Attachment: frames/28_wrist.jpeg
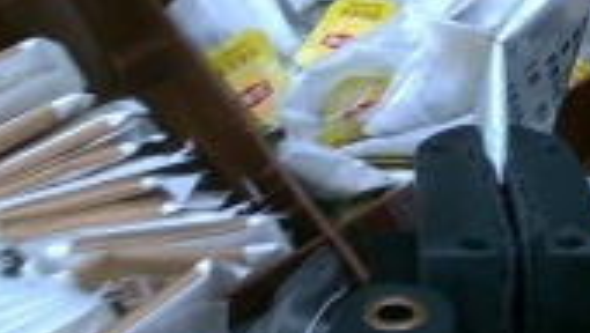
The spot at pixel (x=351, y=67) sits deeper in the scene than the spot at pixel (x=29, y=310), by 3.2 cm.
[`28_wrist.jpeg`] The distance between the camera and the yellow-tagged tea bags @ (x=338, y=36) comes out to 24.3 cm.
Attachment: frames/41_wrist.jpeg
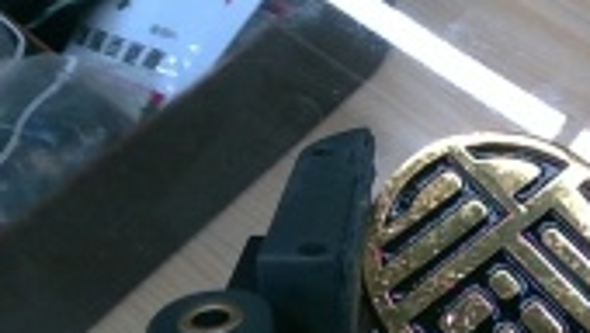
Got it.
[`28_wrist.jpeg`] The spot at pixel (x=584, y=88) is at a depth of 21.3 cm.
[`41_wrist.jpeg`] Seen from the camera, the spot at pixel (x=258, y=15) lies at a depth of 23.2 cm.
